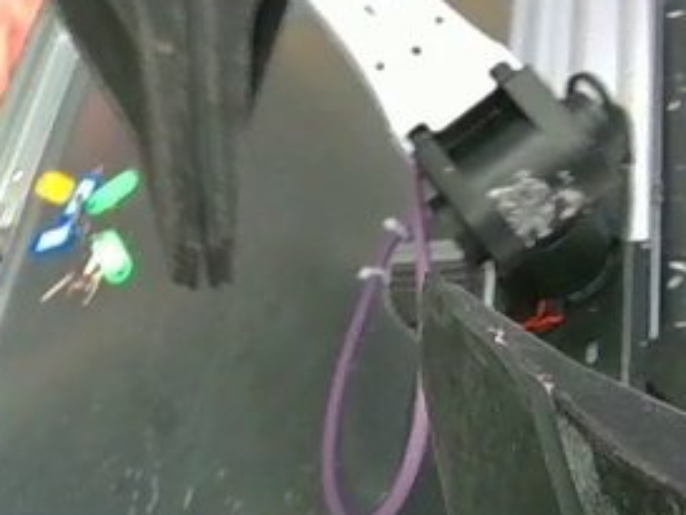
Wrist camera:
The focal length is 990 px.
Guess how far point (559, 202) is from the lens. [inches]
18 inches.

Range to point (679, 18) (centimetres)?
63 centimetres.

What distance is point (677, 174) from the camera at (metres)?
0.58 metres.

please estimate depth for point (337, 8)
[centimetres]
47 centimetres.

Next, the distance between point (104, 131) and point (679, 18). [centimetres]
45 centimetres.

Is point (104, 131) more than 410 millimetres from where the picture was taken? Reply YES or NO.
YES.

